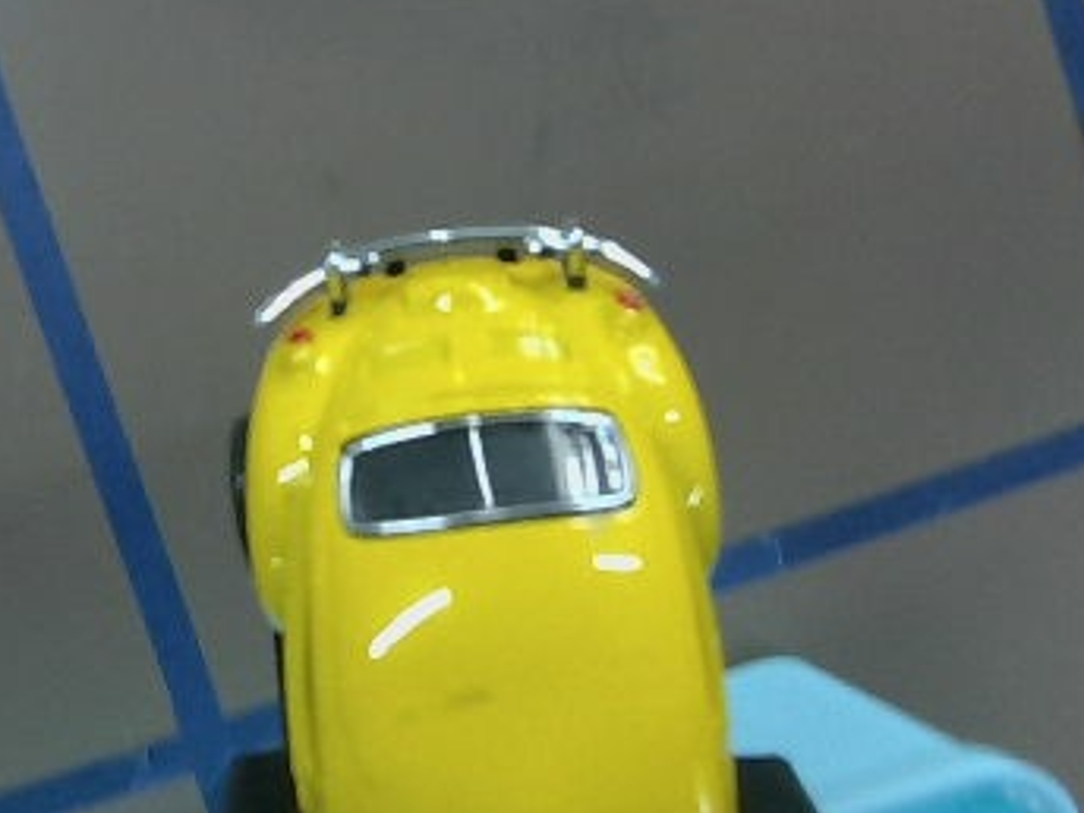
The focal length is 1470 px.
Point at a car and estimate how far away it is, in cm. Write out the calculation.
Position in the image: (477, 467)
Opposite edges: (283, 661), (717, 638)
Apparent span = sqrt((717 - 283)**2 + (661 - 638)**2) = 435 px
Physical span ~ 4.1 cm
Distance from the camera = focal length * physical span / apparent span = 1470 * 4.1 / 435 = 13.9 cm
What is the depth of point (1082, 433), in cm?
34.0
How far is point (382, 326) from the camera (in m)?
0.15
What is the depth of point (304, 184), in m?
0.33
